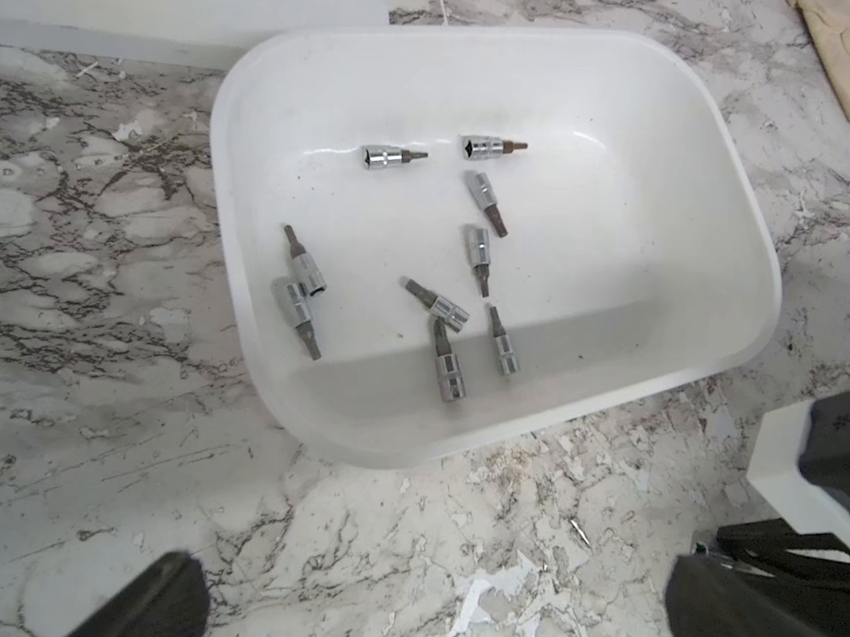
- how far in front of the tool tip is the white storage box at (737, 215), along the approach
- It's 17.7 centimetres.
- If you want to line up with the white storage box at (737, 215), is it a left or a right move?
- Looks like right.
